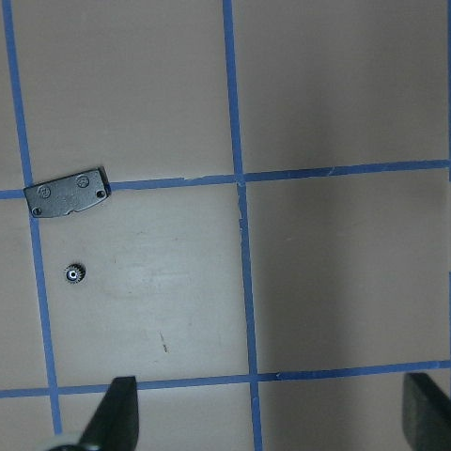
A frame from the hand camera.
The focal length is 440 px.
(1) Give the horizontal offset in the image from the fingertips to the small dark toothed bearing gear at pixel x=75, y=272. Roughly is fine.
Solution: Left by 0.20 m.
(2) How far away does the small dark toothed bearing gear at pixel x=75, y=272 sit from the point where this was shot? Roughly is fine.
Solution: 0.50 m.
